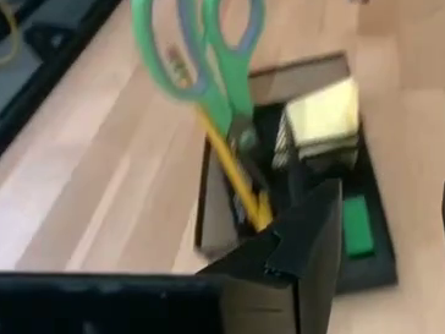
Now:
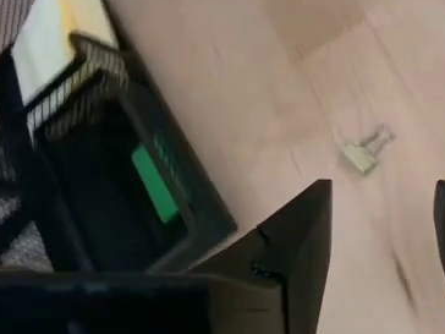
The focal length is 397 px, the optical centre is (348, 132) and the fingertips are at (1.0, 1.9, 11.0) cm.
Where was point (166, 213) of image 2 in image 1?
[356, 247]
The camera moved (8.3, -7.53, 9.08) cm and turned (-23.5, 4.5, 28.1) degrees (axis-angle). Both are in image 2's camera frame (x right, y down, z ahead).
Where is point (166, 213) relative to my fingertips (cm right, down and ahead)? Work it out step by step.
Match in image 1: (356, 247)
Lens distortion: small
With the camera's turn undone = (356, 247) rotated by (23.5, -4.5, -28.1) degrees = (339, 78)
Disparity in x = 339 - 166 = 173 px
Pixels from centre = 339 - 348 = -9 px
Depth = (focal length × move right - pixels from centre × move ahead) / disparity = (397 × 8.3 - (-9) × 9.08) / 173 = (3295.1 - (-81.72)) / 173 = 3376.82 / 173 = 19.5 cm
Right of the camera = (x - centre x) × depth / focal length = (166 - 348) × 19.5 / 397 = -8.9 cm
Down from the camera = (y - centre y) × depth / focal length = (213 - 132) × 19.5 / 397 = 4.0 cm
Offset = (right, down, depth) - fingertips = (-8.9, 4.0, 19.5) - (1.0, 1.9, 11.0) = (-9.9, 2.1, 8.5) cm
Would the fingertips close on that exact spot? no
